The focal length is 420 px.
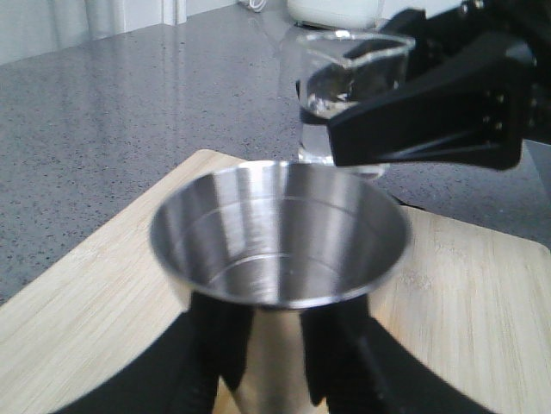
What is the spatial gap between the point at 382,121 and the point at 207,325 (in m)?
0.120

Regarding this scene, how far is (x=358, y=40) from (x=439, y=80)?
0.039m

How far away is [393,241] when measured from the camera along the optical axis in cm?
8.2

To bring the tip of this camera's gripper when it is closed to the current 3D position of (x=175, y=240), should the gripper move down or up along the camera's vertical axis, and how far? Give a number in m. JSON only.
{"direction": "up", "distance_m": 0.023}

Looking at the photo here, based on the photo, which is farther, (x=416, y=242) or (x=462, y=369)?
(x=416, y=242)

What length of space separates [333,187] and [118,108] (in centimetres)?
41.2

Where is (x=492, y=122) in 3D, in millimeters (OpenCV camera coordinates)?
(86, -27, 169)

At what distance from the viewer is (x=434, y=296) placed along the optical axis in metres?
0.249

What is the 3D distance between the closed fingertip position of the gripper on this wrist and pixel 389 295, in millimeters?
146

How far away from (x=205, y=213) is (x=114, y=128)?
14.07 inches

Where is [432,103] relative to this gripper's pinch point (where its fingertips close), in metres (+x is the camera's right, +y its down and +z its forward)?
(0.060, -0.066, 0.047)

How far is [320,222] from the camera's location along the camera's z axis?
0.323 feet

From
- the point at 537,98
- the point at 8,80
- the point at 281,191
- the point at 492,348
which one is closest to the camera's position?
the point at 281,191

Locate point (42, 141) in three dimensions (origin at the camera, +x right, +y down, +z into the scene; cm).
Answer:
(-20.4, -4.2, 37.4)

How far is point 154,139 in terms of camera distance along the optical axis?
15.99 inches

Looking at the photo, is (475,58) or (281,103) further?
(281,103)

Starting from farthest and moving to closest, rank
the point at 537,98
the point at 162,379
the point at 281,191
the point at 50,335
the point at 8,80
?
the point at 8,80 → the point at 50,335 → the point at 537,98 → the point at 281,191 → the point at 162,379

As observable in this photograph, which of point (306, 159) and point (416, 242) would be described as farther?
point (416, 242)

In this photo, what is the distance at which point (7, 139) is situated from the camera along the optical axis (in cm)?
36.9

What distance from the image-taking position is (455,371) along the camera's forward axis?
0.678ft

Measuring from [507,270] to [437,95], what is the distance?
0.573ft

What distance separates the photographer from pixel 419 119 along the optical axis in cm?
16.6

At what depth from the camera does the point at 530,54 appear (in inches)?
5.81

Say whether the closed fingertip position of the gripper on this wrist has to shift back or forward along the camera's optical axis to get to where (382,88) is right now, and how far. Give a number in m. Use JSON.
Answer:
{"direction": "forward", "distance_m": 0.052}

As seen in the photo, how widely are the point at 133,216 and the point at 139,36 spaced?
531 mm

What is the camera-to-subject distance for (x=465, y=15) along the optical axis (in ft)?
0.659

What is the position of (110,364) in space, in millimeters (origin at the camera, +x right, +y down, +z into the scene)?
(-71, 75, 185)
